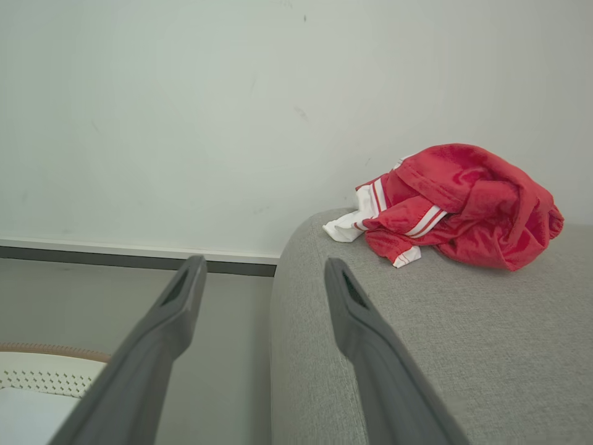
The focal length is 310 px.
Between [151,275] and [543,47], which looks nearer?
[543,47]

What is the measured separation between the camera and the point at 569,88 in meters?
0.67

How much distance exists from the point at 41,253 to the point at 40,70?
462mm

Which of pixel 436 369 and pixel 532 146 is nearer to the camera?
pixel 436 369

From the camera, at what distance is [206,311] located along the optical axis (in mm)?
696

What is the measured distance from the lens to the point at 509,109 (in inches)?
26.95

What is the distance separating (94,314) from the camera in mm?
628

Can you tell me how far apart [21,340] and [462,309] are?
2.561 feet

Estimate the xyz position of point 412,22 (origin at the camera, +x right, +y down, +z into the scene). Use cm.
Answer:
(21.0, -36.7, 58.9)

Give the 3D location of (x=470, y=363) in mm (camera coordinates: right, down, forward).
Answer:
(137, 111, 237)

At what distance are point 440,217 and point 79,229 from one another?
0.80m

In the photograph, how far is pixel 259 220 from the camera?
75.7cm

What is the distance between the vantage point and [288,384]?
0.30 metres

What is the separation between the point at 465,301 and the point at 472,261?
5.7cm

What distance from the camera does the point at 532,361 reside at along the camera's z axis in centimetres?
23.6

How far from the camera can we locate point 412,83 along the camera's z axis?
25.20 inches

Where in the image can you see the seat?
(492,346)

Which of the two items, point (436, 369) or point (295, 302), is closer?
point (436, 369)
